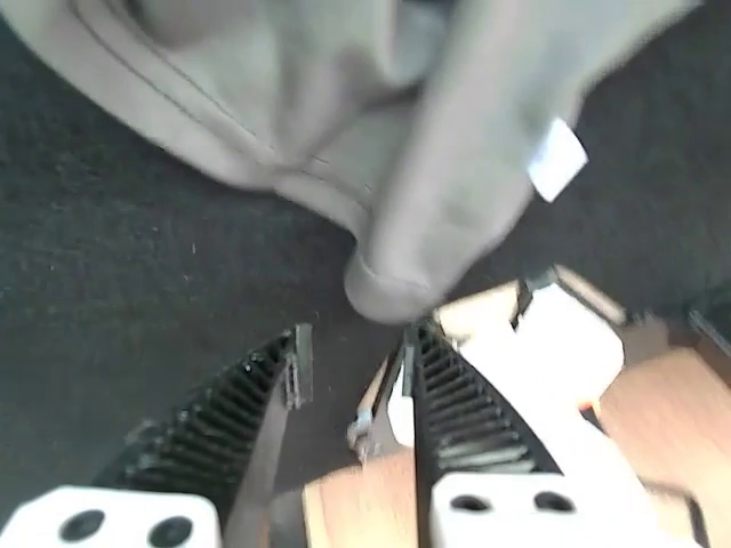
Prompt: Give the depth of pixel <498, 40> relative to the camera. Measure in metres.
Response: About 0.142 m

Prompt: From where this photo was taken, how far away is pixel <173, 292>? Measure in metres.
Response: About 0.187 m

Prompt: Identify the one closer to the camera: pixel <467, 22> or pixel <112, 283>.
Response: Pixel <467, 22>

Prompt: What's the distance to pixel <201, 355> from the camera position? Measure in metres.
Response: About 0.203 m

